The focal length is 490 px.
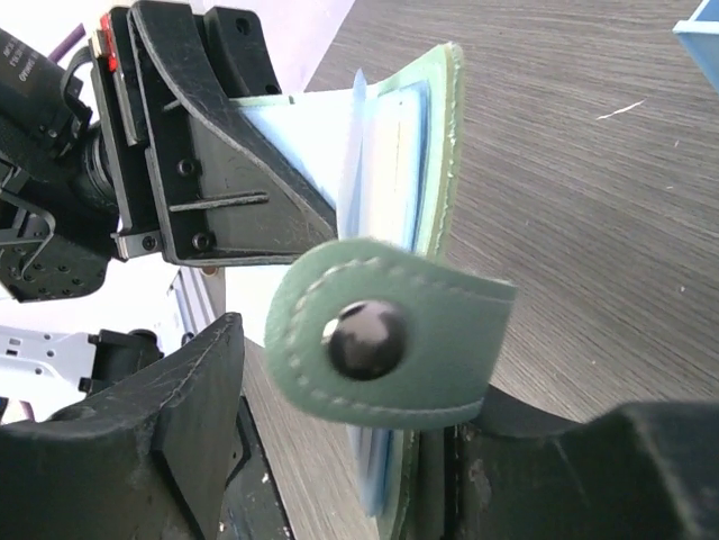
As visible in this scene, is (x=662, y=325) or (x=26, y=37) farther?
(x=26, y=37)

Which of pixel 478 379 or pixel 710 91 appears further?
pixel 710 91

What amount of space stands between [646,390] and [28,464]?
25.6 cm

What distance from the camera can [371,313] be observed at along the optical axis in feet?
0.213

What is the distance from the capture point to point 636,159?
0.275 m

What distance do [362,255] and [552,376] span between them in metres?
0.239

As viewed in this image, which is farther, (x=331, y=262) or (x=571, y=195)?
(x=571, y=195)

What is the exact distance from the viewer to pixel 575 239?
28.6 cm

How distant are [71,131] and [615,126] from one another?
0.297 metres

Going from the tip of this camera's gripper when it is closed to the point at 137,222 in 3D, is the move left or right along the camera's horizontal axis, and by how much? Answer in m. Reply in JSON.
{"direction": "left", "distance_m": 0.076}

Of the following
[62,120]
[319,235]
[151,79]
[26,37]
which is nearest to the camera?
[319,235]

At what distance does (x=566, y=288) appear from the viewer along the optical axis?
0.280 metres

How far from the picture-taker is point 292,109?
0.542 feet

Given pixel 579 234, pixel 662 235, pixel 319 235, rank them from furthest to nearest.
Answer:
pixel 579 234 → pixel 662 235 → pixel 319 235

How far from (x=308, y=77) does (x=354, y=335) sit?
639mm

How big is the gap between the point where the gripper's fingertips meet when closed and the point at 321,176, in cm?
4.9

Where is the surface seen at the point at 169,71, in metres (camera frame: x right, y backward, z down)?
(-0.068, -0.167, -0.071)

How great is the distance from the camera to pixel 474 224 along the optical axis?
13.56 inches

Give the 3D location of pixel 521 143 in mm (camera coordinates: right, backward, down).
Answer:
(108, -336, -85)

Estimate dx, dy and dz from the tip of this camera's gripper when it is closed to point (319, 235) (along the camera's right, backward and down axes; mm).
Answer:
(2, -7, -28)

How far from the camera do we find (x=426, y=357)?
69mm

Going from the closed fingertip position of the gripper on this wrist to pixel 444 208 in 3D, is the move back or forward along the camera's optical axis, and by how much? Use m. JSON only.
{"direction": "back", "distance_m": 0.061}

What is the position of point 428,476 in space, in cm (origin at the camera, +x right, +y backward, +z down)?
(1.2, -8.4, 3.5)

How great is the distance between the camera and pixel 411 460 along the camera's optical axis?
0.307ft

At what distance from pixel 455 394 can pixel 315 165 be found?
0.347ft

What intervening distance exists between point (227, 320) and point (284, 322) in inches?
3.03

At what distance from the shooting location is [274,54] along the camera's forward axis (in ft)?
2.159
